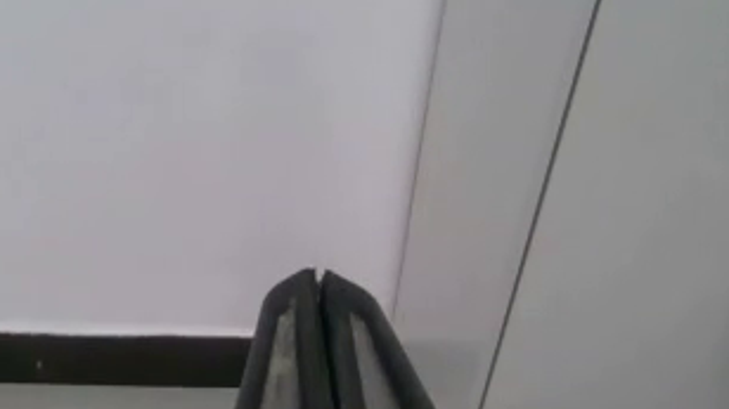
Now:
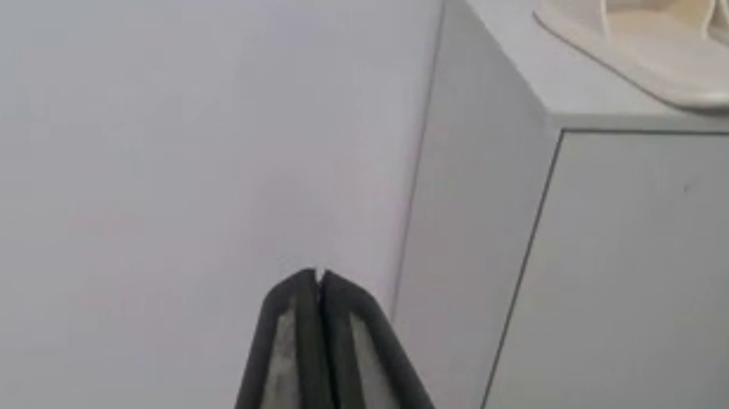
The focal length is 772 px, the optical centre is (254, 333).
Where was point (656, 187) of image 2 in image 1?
out of view
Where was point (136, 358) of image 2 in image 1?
[108, 117]
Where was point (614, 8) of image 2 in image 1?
out of view
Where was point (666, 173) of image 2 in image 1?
out of view
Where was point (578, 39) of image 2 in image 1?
out of view
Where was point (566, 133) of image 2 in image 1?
out of view
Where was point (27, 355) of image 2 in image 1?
out of view
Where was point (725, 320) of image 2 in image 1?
out of view
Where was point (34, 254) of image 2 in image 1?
out of view
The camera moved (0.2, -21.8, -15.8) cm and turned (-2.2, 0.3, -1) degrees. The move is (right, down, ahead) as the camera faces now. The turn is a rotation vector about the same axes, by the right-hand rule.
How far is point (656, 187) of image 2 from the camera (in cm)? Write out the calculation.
In image 1: out of view, so can't triangulate
Depth by eye ≈ 39.3 cm
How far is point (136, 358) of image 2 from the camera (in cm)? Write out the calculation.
In image 1: (108, 117)
Lens distortion: small
Without the rotation = (108, 117) rotated by (2.2, -0.3, 1) degrees = (106, 82)
Disparity in y = 82 - 358 = -276 px
Pixels from centre = 82 - 333 = -251 px
Depth = (focal length × move down - pixels from centre × move ahead) / disparity = (772 × (-21.8) - (-251) × (-15.8)) / (-276) = (-16829.6 - 3965.8) / (-276) = -20795.4 / (-276) = 75.3 cm
